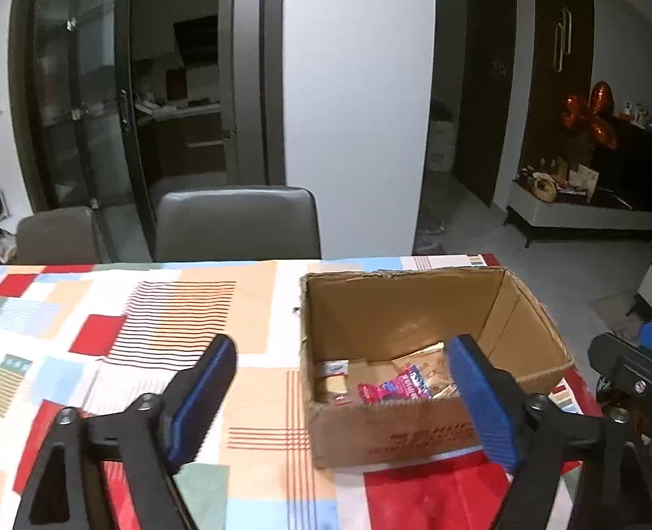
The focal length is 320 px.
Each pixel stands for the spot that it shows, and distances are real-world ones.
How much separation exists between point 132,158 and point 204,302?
3.963 feet

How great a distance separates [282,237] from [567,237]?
260.5 centimetres

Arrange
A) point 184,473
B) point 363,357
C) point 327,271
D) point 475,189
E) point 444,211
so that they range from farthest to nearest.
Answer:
point 475,189 → point 444,211 → point 327,271 → point 363,357 → point 184,473

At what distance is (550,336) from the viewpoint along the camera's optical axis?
24.2 centimetres

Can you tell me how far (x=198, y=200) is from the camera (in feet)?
2.115

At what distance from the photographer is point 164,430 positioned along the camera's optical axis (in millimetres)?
73

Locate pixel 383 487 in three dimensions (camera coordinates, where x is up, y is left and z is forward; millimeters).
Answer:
(-232, -56, 267)

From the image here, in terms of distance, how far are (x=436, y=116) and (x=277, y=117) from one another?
262.0cm

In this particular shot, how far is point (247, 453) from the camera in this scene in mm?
301

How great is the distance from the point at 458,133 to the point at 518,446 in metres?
3.629

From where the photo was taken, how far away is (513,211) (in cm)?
220.3

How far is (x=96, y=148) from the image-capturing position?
123.3 centimetres

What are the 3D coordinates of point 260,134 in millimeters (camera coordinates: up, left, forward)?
(560, 289, 1271)

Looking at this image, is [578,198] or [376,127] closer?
[376,127]

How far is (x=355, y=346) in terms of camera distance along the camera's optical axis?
37.7 centimetres

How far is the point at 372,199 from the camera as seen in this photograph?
54.64 inches

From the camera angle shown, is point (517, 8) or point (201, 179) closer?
point (517, 8)

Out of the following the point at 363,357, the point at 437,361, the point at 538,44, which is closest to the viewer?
the point at 437,361

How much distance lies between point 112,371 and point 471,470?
49.4cm

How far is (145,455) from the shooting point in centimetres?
6.0

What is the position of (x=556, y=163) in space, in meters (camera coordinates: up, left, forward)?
(0.807, -1.853, 1.953)

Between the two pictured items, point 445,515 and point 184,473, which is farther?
point 184,473

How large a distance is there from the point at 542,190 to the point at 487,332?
203.5 centimetres
